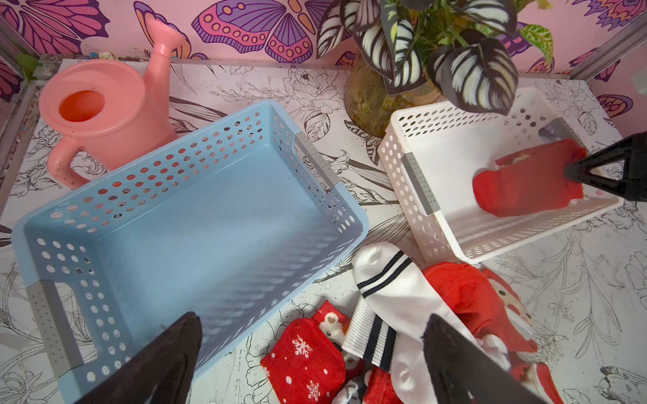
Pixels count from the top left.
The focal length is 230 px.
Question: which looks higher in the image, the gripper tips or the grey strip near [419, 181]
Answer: the grey strip near [419, 181]

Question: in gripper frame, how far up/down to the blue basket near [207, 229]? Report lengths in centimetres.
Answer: 9.0 cm down

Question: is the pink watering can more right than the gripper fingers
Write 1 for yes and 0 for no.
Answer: 0

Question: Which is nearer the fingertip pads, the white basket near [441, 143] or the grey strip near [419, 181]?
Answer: the grey strip

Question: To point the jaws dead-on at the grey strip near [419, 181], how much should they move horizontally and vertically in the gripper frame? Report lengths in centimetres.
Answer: 13.6 cm right, then 2.5 cm down

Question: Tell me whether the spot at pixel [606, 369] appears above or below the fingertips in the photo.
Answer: below

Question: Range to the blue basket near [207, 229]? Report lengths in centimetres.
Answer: 31.4 cm

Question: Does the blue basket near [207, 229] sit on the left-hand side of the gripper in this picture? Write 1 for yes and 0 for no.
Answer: 1

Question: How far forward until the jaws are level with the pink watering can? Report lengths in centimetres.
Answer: 18.4 cm

